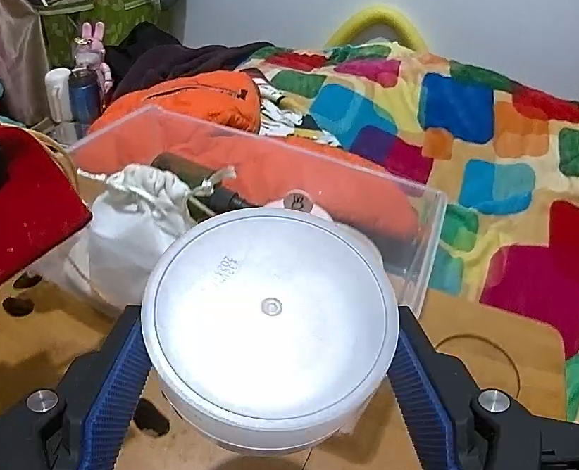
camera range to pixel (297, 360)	10 centimeters
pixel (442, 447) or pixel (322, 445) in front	pixel (442, 447)
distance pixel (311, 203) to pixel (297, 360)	20 centimeters
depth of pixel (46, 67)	163 centimeters
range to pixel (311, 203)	29 centimeters
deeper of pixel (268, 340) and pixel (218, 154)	pixel (218, 154)
